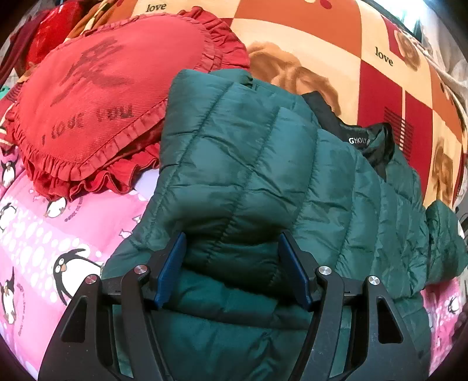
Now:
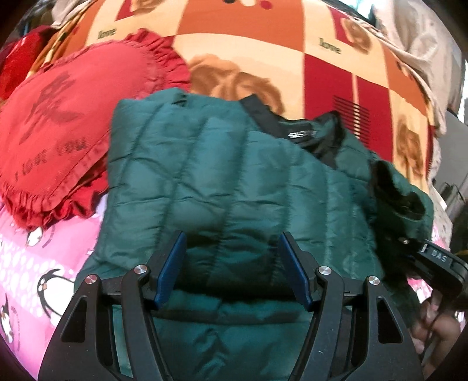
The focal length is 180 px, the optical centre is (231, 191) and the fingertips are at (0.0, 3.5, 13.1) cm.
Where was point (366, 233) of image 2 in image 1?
[402, 249]
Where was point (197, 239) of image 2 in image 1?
[265, 236]
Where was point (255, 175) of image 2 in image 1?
[327, 177]
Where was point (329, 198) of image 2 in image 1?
[382, 210]
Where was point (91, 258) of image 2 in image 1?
[127, 241]
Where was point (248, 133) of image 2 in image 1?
[317, 130]
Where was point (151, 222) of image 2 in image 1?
[216, 211]
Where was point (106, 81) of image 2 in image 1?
[160, 51]
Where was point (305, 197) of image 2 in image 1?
[365, 206]
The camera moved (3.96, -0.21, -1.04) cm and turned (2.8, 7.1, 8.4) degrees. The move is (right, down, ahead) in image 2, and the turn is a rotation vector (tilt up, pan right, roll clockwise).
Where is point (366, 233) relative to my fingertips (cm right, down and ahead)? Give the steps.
Same point in image 1: (402, 249)
Lens distortion: too large to triangulate
Depth by eye ≈ 17.4 cm
Right of the camera ≈ 16.7 cm
Down from the camera ≈ 5.2 cm
From the fingertips = (right, down, depth) - fingertips = (16.7, 5.2, 17.4) - (0.0, 3.5, 13.1) = (16.7, 1.7, 4.3) cm
Is that point where the fingertips would close? no
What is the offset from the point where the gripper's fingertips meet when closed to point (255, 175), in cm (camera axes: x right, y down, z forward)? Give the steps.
Same point in image 1: (327, 177)
Lens distortion: too large to triangulate
Depth by eye ≈ 15.5 cm
Right of the camera = (x - centre x) · depth / focal length = (255 - 231) · 15.5 / 180 = 2.1 cm
Down from the camera = (y - centre y) · depth / focal length = (175 - 191) · 15.5 / 180 = -1.4 cm
From the fingertips = (right, down, depth) - fingertips = (2.1, -1.4, 15.5) - (0.0, 3.5, 13.1) = (2.1, -4.9, 2.4) cm
Is that point where the fingertips would close? no
